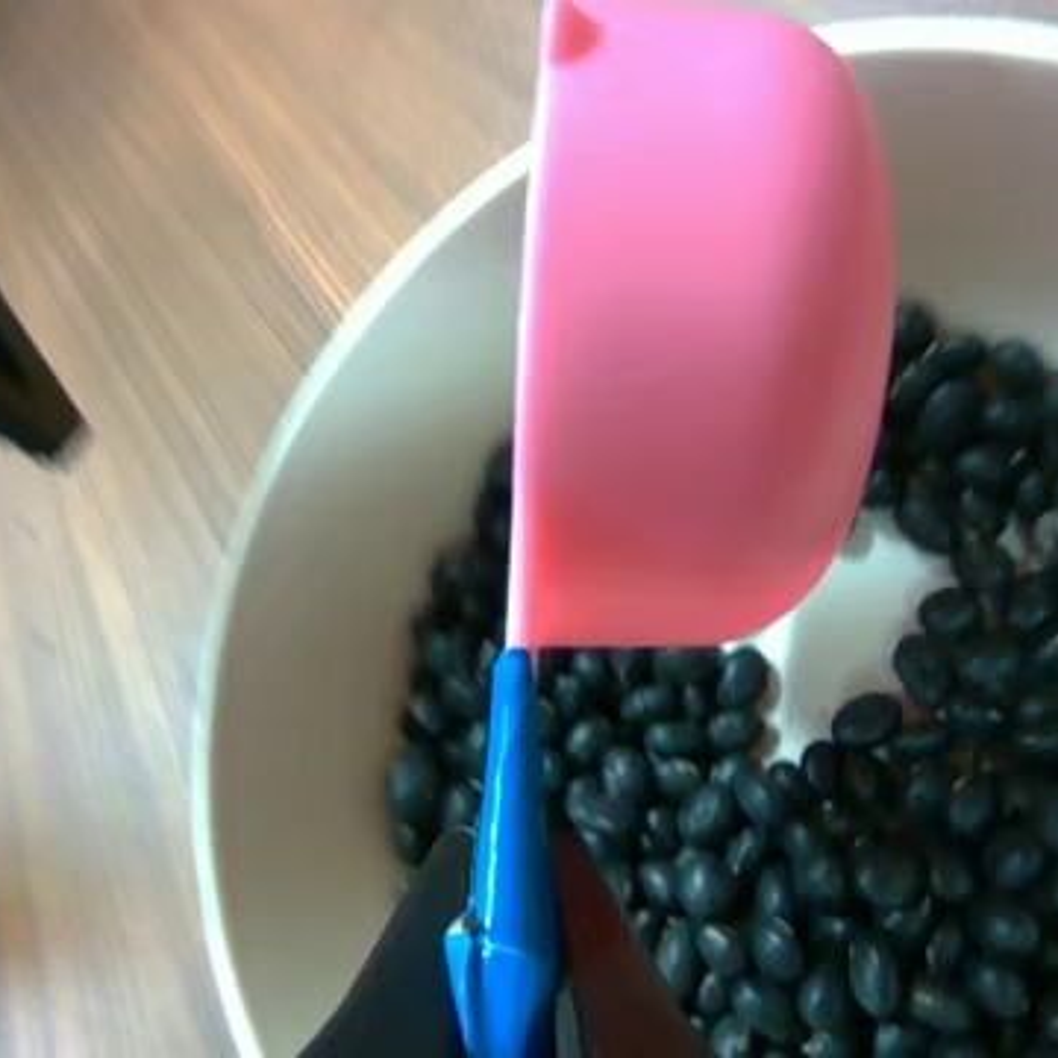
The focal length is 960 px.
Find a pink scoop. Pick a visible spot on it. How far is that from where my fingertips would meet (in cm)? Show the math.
Where the fingertips would meet: pixel (514, 877), depth ~ 9.5 cm
Pink scoop: pixel (712, 268), depth ~ 9.2 cm
Forward = object depth - fingertip depth = 9.2 - 9.5 = -0.3 cm
Right of the fingertips ~ 1.9 cm
Down from the fingertips ~ -6.0 cm
Straight-line distance = sqrt(forward**2 + right**2 + down**2) = sqrt((-0.3)**2 + 1.9**2 + (-6.0)**2) = 6.3 cm
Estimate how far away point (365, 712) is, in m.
0.178
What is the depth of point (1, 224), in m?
0.546
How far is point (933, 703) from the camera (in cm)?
14.8
